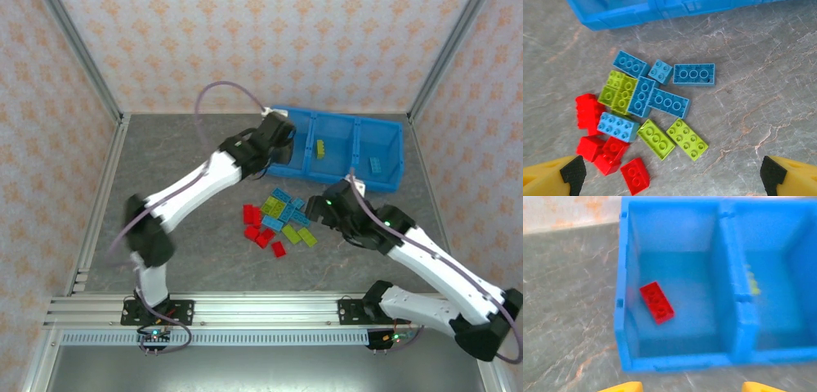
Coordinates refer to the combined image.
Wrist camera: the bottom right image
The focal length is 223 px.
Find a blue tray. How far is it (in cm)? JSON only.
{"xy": [680, 360], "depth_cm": 28.6}
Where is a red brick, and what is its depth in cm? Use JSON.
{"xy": [656, 302], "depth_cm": 35.2}
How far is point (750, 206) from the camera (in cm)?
34.1
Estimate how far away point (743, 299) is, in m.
0.266
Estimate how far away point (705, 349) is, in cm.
34.8
